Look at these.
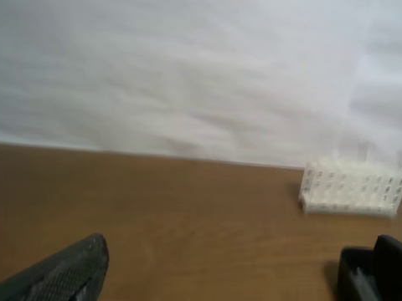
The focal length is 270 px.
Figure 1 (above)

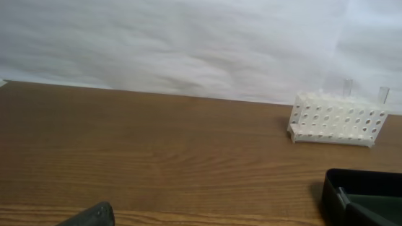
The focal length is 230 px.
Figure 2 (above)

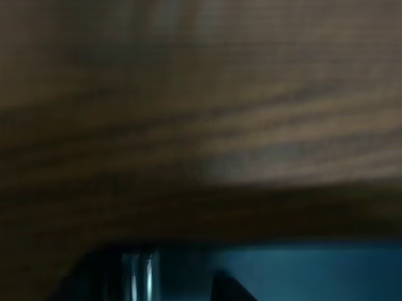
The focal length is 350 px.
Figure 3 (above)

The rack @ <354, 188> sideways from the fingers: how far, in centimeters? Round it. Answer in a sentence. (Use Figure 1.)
For the fingers to line up with the rack @ <354, 188>, the hand should shift 20 centimetres to the right.
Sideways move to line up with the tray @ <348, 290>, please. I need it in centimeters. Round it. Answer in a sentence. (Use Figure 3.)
The TCP must translate sideways to align with the tray @ <348, 290>, by 9 centimetres to the right.
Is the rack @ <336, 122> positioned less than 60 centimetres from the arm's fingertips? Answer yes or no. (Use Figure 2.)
yes
